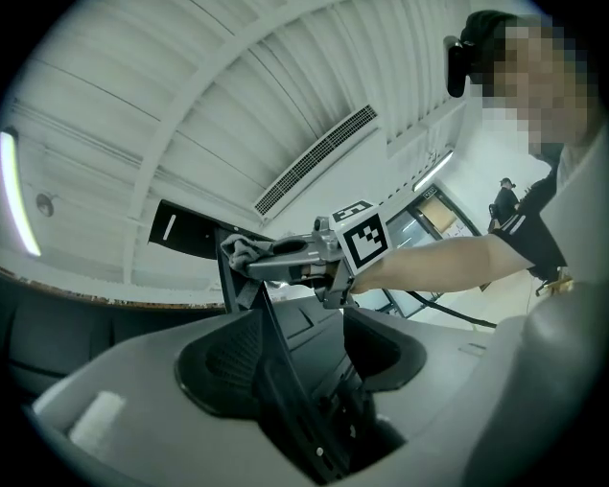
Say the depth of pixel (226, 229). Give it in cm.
22.8
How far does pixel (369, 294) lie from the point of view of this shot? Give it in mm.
3272
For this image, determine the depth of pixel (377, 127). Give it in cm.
104.0
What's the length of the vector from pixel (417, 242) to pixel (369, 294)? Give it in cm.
174.6
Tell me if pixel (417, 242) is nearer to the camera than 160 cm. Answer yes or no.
No
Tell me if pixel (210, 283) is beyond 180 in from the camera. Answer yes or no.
No
